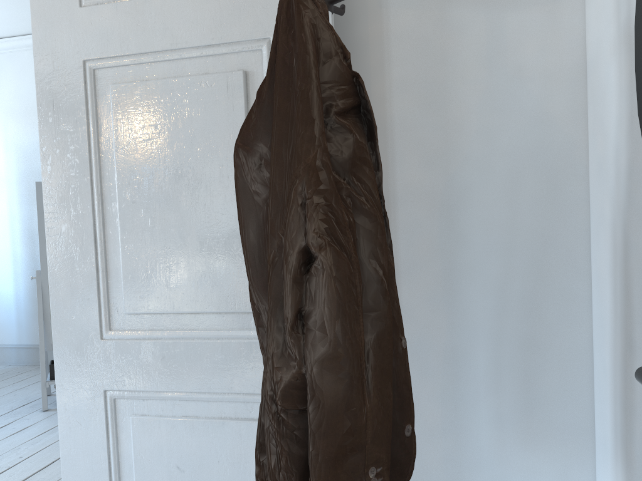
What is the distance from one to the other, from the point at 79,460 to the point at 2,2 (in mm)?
3957

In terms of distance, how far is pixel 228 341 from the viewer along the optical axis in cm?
116

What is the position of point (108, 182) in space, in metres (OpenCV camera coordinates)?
(-0.46, -0.15, 1.20)

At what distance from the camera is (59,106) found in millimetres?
1210

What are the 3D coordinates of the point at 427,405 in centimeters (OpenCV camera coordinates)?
(22, 32, 116)

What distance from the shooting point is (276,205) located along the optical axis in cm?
73

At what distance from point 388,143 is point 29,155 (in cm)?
457

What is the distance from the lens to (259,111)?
789 millimetres

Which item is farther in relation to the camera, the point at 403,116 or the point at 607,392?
the point at 403,116

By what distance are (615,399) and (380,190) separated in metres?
0.56

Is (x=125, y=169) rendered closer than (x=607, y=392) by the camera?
No

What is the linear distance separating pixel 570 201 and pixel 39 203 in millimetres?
3575

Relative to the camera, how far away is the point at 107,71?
1190mm

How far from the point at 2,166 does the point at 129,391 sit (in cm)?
448

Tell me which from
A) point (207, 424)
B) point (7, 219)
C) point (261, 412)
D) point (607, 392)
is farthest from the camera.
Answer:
point (7, 219)

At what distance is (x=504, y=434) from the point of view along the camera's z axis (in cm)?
113

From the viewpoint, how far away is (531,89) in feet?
3.55

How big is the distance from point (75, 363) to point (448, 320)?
0.82m

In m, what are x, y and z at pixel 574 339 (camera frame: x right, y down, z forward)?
(0.50, 0.17, 1.09)

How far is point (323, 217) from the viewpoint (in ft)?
2.19

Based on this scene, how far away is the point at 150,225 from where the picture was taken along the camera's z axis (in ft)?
3.87

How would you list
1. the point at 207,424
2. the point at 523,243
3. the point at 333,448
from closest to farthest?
the point at 333,448 → the point at 523,243 → the point at 207,424
